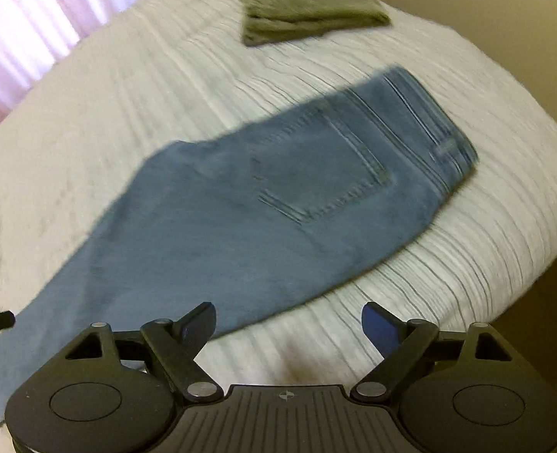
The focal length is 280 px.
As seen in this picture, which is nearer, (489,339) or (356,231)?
(489,339)

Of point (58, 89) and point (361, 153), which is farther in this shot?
point (58, 89)

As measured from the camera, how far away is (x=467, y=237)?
0.784 ft

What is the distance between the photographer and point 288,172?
309 mm

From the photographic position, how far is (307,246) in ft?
0.909

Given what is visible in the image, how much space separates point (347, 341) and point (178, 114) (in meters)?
0.415

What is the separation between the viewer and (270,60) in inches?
17.81

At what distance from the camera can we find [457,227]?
9.73 inches

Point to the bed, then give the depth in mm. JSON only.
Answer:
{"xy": [132, 98], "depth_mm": 495}

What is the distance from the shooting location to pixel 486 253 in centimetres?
22.7

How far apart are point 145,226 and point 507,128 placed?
48.6 centimetres

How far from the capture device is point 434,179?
26.5 centimetres

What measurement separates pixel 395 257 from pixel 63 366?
0.861 feet

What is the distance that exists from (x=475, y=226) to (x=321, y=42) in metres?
0.404

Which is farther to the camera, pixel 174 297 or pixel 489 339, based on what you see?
pixel 174 297

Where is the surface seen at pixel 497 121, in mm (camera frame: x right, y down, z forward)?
(296, -148, 294)

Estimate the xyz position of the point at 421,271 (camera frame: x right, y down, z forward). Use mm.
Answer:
(130, 39, 240)

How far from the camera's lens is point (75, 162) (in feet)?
1.518
